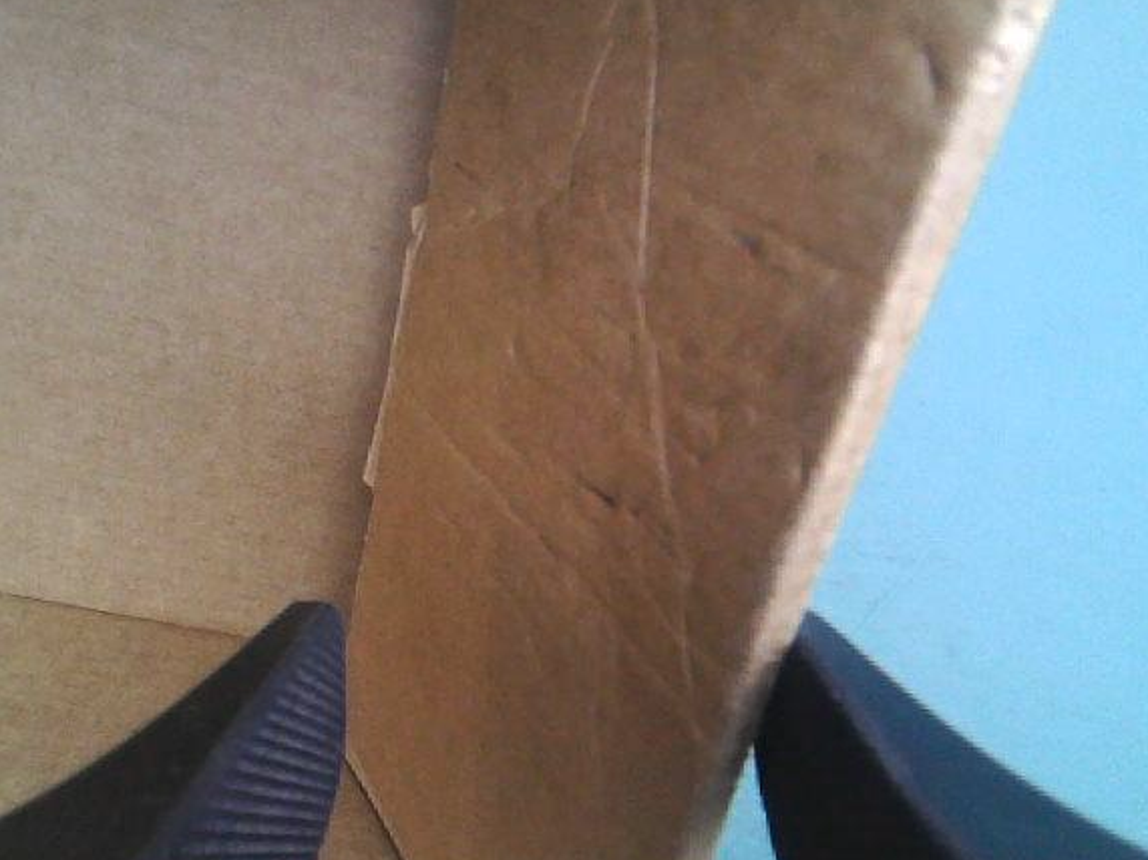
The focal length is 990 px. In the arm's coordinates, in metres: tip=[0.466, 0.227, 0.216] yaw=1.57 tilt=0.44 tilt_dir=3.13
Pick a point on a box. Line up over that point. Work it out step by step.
Box: pixel (692, 189)
Going straight down, the gripper lands at: (548, 653)
Error right in the image ≈ 0.015 m
Error up in the image ≈ 0.060 m
Image right, in the arm's axes = (cos(yaw), sin(yaw)) = (cos(1.57), sin(1.57)) = (0.001, 1.000)
Image up, in the arm's axes = (-sin(yaw), cos(yaw)) = (-1.000, 0.001)
Move = error right * image right + error up * image up = 0.015 * (0.001, 1.000) + 0.060 * (-1.000, 0.001) = (-0.060, 0.015) m
New position = tip + move = (0.466, 0.227) + (-0.060, 0.015) = (0.406, 0.242) m
Distance to move = sqrt((-0.060)^2 + 0.015^2) = 0.062 m
Already lined up (within 0.02 m)? 0.062 >= 0.02, so no
